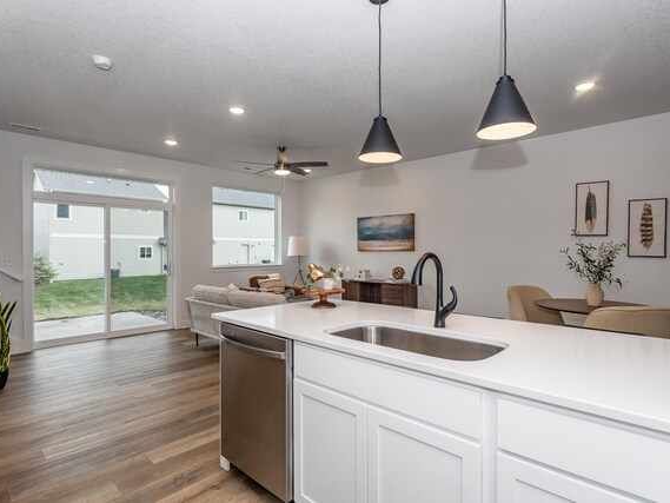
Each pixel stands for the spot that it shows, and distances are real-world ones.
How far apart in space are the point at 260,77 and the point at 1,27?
166 cm

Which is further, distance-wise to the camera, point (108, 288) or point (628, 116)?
point (108, 288)

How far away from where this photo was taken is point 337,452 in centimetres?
159

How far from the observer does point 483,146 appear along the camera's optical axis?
5.17 meters

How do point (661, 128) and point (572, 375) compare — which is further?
point (661, 128)

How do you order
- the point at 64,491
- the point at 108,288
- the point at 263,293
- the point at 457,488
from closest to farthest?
the point at 457,488 < the point at 64,491 < the point at 263,293 < the point at 108,288

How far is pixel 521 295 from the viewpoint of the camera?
3855 mm

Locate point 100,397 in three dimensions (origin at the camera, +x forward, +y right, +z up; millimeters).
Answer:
(3346, -2052, -1283)

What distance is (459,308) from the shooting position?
17.9 ft

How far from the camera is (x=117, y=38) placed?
8.50 ft

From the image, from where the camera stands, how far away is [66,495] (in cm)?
205

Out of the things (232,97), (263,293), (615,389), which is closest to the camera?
(615,389)

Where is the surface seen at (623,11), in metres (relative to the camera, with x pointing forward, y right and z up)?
(2.18, 1.76, 1.47)

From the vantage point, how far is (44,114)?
13.4ft

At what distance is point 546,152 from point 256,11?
392 cm

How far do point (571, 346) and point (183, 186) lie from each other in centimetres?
613

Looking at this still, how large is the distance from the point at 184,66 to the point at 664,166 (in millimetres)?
4760

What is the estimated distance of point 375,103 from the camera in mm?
3662

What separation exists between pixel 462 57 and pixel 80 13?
8.36ft

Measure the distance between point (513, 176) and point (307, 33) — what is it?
3.57 metres

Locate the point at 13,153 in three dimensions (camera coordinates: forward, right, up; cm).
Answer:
(478, -398, 121)

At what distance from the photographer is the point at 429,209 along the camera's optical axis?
5880 mm

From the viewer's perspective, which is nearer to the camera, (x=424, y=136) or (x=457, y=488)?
(x=457, y=488)
